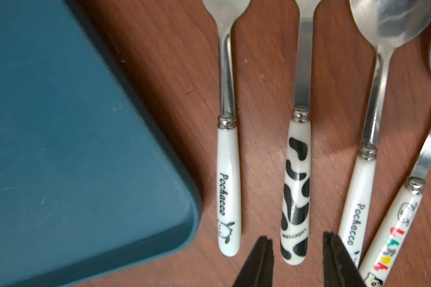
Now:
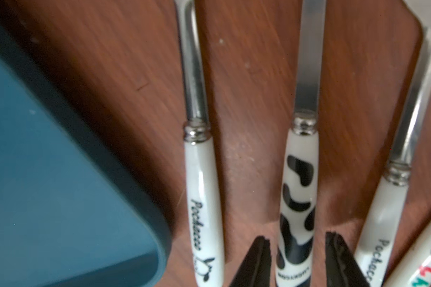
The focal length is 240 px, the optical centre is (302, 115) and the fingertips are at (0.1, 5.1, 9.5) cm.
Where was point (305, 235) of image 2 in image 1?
[302, 200]
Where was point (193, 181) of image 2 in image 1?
[222, 158]
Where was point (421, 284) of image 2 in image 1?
[393, 244]
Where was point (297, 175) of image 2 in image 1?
[295, 152]
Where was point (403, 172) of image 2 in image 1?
[371, 150]
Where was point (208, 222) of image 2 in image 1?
[231, 191]
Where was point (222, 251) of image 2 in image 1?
[240, 218]
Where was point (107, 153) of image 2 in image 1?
[164, 138]
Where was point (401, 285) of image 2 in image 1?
[379, 248]
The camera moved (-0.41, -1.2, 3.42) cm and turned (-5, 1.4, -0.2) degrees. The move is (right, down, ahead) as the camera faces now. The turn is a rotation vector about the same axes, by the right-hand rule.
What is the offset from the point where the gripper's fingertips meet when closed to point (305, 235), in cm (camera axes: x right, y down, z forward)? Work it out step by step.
Match in image 1: (302, 200)
Lens distortion: small
With the camera's turn undone = (302, 200) rotated by (5, -1.4, 0.2) degrees = (296, 177)
Parallax in y = 177 - 235 = -58 px
Pixels from centre = 177 - 115 = 62 px
Depth = (focal length * move down - pixels from centre * move ahead) / parallax = (240 * (-1.2) - 62 * 3.42) / (-58) = (-288 - 212.04) / (-58) = -500.04 / (-58) = 8.6 cm
Right of the camera ~ 0.1 cm
Down from the camera ~ 4.0 cm
From the fingertips = (right, down, depth) - fingertips = (0.1, 4.0, 8.6) - (0.1, 5.1, 9.5) = (0.0, -1.1, -0.9) cm
Between the fingers? maybe
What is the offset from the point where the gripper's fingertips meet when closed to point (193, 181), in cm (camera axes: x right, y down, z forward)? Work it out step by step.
Match in image 1: (222, 158)
Lens distortion: small
With the camera's turn undone = (222, 158) rotated by (5, -1.4, 0.2) degrees = (216, 137)
Parallax in y = 137 - 181 = -44 px
Pixels from centre = 137 - 115 = 22 px
Depth = (focal length * move down - pixels from centre * move ahead) / parallax = (240 * (-1.2) - 22 * 3.42) / (-44) = (-288 - 75.24) / (-44) = -363.24 / (-44) = 8.3 cm
Right of the camera ~ -3.8 cm
Down from the camera ~ 2.1 cm
From the fingertips = (right, down, depth) - fingertips = (-3.8, 2.1, 8.3) - (0.1, 5.1, 9.5) = (-3.9, -3.0, -1.2) cm
Between the fingers? no
